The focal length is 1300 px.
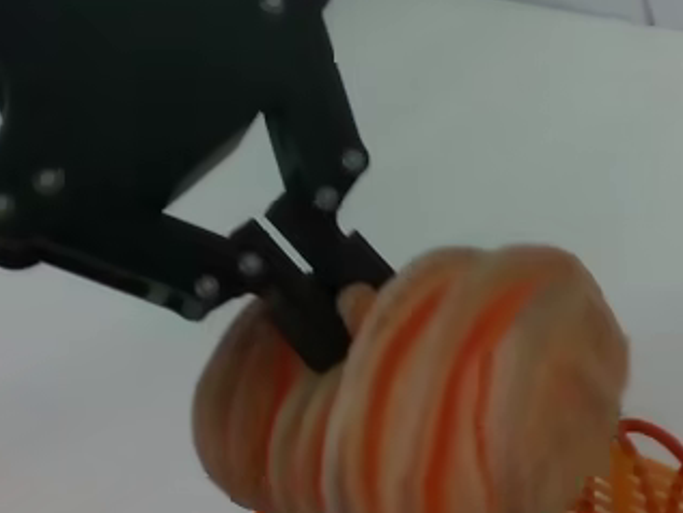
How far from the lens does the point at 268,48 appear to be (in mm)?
241

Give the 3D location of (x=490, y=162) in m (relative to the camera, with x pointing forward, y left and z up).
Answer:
(0.608, -0.070, 0.044)

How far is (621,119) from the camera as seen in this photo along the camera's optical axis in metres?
0.595

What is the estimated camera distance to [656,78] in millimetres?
617

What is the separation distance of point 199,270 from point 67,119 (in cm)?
3.6

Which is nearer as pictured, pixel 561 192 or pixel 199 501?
pixel 199 501

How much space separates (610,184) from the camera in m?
0.554

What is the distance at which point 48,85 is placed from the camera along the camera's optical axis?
229 mm

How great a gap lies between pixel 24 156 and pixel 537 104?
0.440m

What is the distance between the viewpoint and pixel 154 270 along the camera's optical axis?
23.6cm

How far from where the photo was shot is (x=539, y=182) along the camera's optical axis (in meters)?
0.576

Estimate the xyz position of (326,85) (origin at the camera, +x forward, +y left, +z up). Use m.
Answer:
(0.246, 0.003, 0.033)

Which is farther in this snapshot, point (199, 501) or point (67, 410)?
point (67, 410)

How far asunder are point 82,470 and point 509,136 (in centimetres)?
25.1

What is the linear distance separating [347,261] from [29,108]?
69 mm

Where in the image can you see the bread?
[431, 427]

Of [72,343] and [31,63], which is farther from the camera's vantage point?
[72,343]

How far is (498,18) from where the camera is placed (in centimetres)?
74.5
